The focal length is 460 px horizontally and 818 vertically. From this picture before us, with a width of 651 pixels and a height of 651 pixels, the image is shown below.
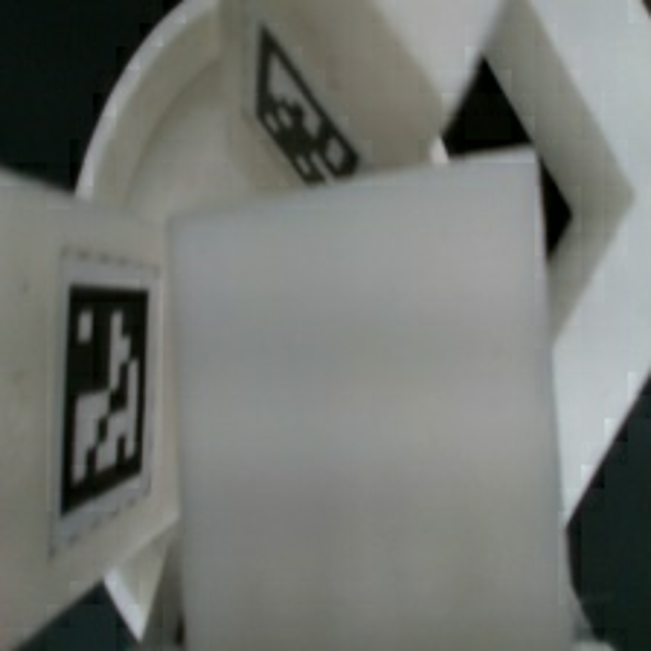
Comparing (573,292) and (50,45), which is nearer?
(573,292)

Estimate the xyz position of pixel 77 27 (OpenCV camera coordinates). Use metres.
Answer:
(-0.075, -0.049, 0.137)

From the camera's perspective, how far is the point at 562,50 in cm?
10.8

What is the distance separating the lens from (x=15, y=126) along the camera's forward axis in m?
0.137

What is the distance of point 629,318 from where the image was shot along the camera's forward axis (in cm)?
11.0

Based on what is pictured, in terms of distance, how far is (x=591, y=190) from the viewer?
0.394ft

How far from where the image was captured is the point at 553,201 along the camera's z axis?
13.4 centimetres

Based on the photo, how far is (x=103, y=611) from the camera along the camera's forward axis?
5.49 inches

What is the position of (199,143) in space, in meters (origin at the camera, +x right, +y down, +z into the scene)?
(-0.038, -0.029, 0.133)

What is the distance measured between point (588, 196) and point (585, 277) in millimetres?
16

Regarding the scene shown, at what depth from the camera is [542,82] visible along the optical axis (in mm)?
116

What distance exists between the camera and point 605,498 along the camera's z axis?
141 millimetres

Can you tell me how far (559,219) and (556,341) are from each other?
33 mm

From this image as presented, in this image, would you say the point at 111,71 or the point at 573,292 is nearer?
the point at 573,292

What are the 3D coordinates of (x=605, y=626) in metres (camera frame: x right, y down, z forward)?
(0.085, 0.053, 0.141)

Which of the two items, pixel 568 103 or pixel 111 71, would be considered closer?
pixel 568 103

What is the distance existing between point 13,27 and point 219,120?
6.5 centimetres

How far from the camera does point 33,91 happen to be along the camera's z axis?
137mm

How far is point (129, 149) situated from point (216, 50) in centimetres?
2.8

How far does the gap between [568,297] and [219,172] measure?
3.78 inches

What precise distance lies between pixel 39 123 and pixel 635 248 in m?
0.163
